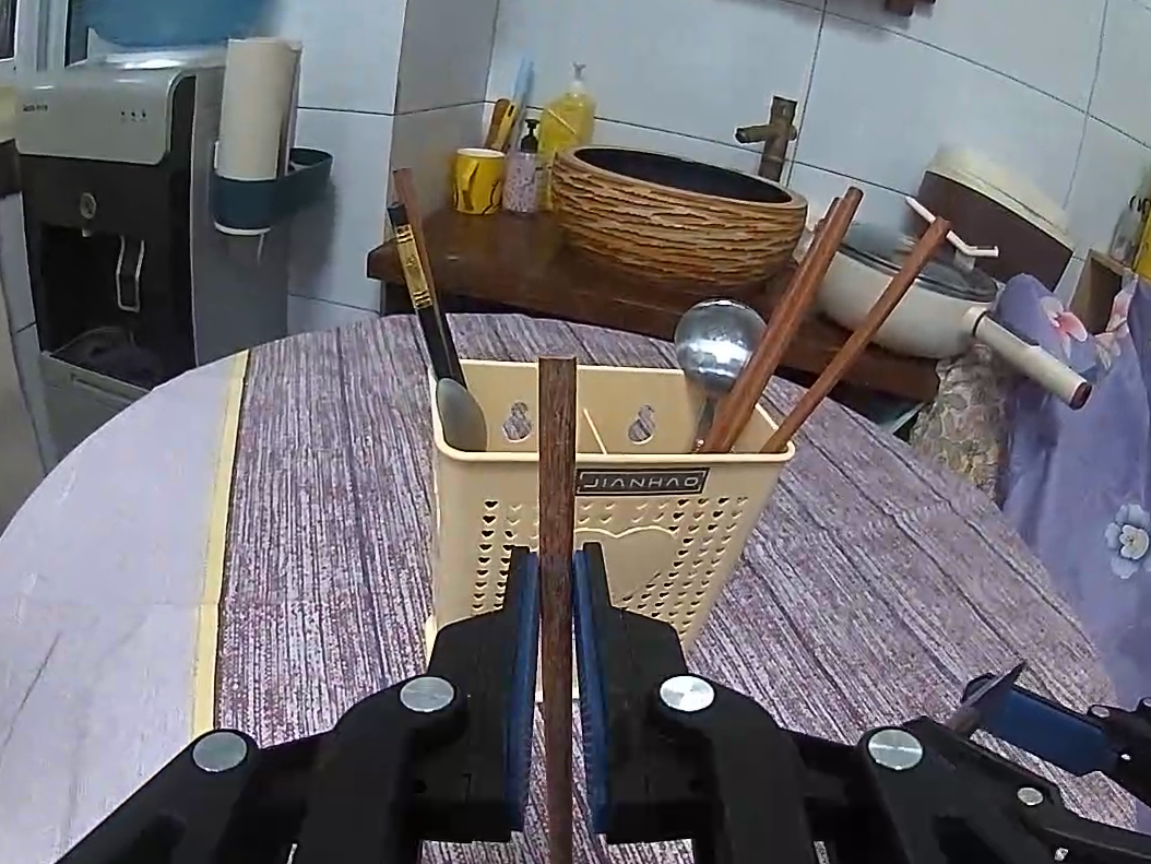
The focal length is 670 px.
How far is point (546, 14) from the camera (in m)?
1.09
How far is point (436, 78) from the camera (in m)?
0.94
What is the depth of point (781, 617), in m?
0.38
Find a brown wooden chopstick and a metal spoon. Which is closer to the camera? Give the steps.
Brown wooden chopstick: pixel (934, 235), depth ≈ 22.9 cm
Metal spoon: pixel (715, 334), depth ≈ 30.8 cm
Comparison: 22.9 < 30.8
Closer: brown wooden chopstick
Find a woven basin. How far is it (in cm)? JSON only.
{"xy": [661, 215], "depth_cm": 80.9}
